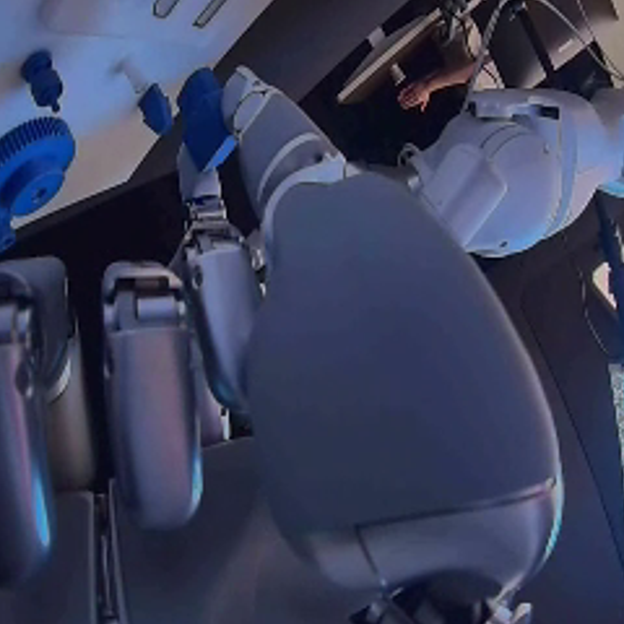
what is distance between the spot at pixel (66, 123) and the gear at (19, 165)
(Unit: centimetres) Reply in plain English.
The segment joining the spot at pixel (66, 123) and the gear at (19, 165) has a length of 3.5 centimetres.
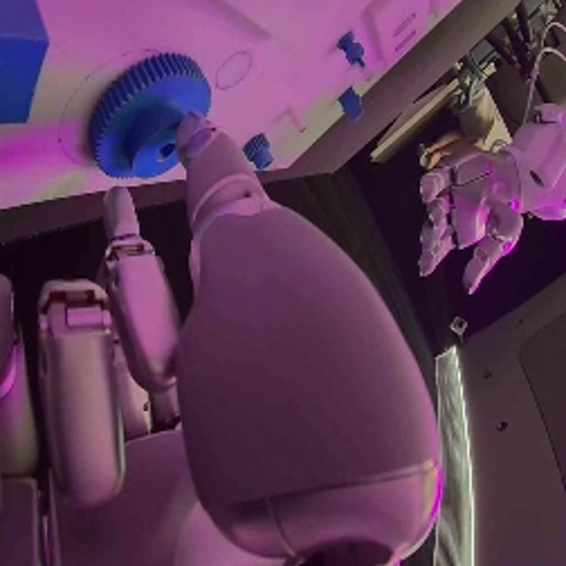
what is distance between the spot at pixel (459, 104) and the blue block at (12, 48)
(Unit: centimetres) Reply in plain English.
The segment joining the spot at pixel (459, 104) and the blue block at (12, 48) has a length of 191.0 centimetres.
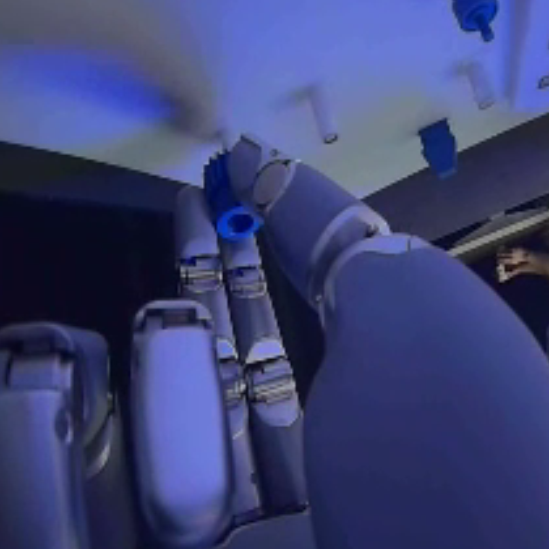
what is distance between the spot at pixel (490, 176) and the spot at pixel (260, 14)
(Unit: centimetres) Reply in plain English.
The segment joining the spot at pixel (490, 176) and the spot at pixel (260, 14) has a length of 31.8 centimetres.
